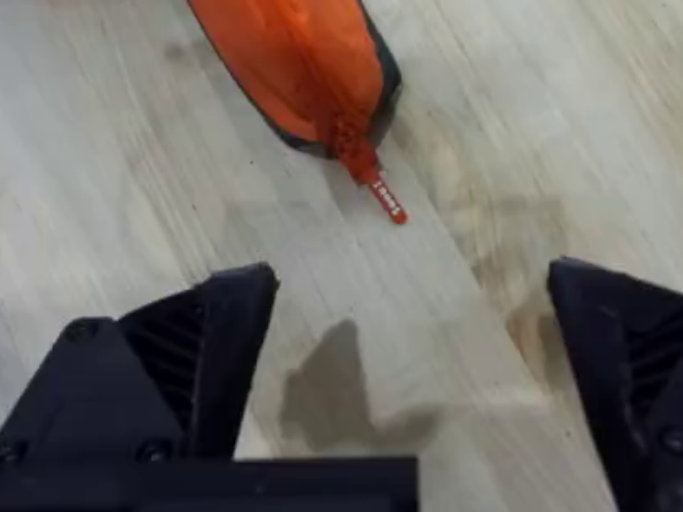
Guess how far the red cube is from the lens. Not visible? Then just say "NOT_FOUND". NOT_FOUND
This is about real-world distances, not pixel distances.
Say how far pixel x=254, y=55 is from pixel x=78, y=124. 133 millimetres
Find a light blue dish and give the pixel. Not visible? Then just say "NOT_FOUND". NOT_FOUND
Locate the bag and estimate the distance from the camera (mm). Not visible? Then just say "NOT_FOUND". x=287, y=38, 262 millimetres
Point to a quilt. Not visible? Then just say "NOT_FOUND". NOT_FOUND
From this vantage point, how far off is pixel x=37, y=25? 369 millimetres
